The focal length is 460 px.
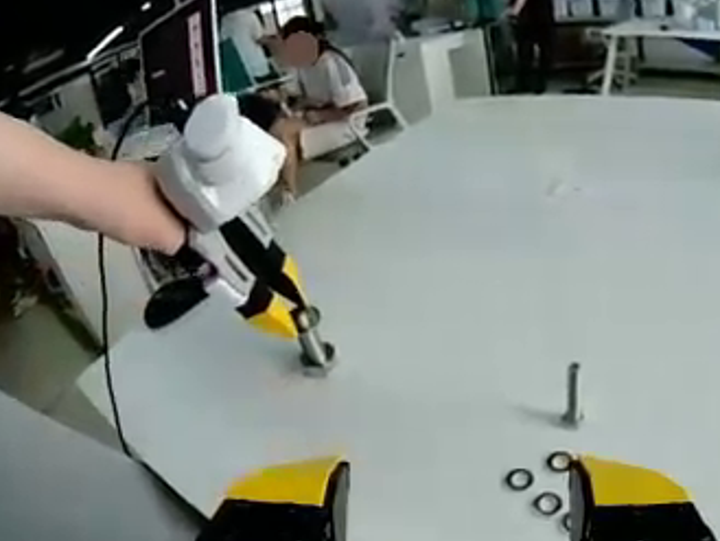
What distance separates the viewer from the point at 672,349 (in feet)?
1.03

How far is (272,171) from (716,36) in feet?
9.93

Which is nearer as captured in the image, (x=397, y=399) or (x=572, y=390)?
(x=572, y=390)

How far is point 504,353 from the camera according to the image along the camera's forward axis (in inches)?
14.88

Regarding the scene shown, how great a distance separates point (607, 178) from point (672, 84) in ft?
14.64

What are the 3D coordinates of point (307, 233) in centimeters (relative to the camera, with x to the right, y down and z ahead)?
(-8.1, -5.7, 71.1)

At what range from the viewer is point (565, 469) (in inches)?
10.48

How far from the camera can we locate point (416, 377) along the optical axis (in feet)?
1.27

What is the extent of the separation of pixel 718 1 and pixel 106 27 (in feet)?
20.86

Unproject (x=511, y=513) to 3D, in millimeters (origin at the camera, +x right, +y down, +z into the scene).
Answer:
(90, 156, 254)

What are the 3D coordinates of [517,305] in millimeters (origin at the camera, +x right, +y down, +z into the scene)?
(151, 34, 426)

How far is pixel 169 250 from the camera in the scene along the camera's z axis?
31.2 cm

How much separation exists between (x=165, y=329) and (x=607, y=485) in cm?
58.8

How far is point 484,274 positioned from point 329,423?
9.20 inches

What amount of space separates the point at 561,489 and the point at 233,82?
2.04 m

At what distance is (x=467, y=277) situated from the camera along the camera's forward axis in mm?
492

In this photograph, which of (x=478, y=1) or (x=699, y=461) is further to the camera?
(x=478, y=1)

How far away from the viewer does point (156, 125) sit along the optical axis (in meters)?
0.92

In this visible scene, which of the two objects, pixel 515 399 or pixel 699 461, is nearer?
pixel 699 461

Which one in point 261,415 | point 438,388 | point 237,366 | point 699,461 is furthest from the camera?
point 237,366

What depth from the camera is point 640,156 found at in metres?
0.64

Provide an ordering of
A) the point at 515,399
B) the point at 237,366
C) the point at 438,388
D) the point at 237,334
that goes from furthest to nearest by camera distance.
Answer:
the point at 237,334 → the point at 237,366 → the point at 438,388 → the point at 515,399

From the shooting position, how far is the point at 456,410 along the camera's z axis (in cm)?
34.4
